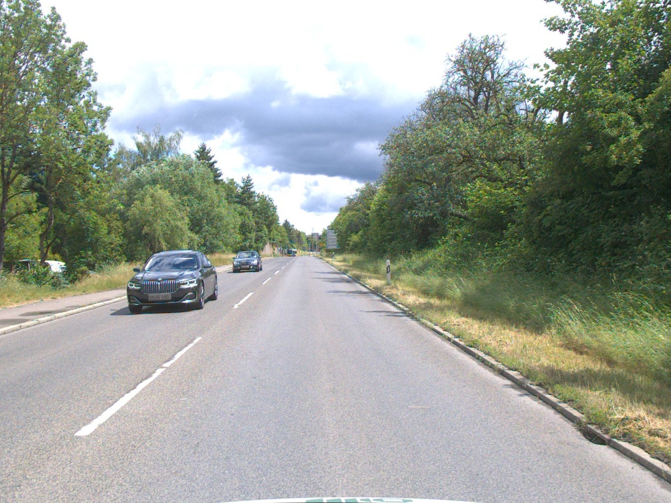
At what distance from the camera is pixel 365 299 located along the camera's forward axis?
21.0m

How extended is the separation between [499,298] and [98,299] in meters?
12.9

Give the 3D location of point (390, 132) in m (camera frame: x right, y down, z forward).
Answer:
(2.93, -6.10, 36.33)

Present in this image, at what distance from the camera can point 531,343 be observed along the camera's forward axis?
35.4 ft

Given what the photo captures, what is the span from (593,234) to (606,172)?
1.60m

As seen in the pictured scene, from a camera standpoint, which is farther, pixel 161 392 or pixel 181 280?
pixel 181 280

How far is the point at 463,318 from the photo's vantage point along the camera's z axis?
1365cm

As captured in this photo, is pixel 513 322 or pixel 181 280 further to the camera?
pixel 181 280

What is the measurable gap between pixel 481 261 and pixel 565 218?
630 cm

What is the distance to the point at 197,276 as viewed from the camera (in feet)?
58.8

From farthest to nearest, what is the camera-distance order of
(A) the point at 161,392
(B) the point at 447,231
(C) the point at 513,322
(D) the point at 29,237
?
(D) the point at 29,237 > (B) the point at 447,231 > (C) the point at 513,322 > (A) the point at 161,392

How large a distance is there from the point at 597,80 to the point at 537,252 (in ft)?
16.0

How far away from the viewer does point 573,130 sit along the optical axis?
51.9 ft

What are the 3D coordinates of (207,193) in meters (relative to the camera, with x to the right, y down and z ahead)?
(-13.26, -5.69, 69.93)

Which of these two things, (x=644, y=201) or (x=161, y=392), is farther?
(x=644, y=201)

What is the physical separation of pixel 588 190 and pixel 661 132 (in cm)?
245

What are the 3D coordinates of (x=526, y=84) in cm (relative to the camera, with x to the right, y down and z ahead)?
(476, -398, 1697)

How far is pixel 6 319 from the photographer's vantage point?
1609cm

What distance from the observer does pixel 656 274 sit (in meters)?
13.2

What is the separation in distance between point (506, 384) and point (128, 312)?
1267 cm

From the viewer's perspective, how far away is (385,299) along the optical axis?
69.5ft

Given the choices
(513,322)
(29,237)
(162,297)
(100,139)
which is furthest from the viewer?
(29,237)

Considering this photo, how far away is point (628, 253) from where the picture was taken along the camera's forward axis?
14865mm
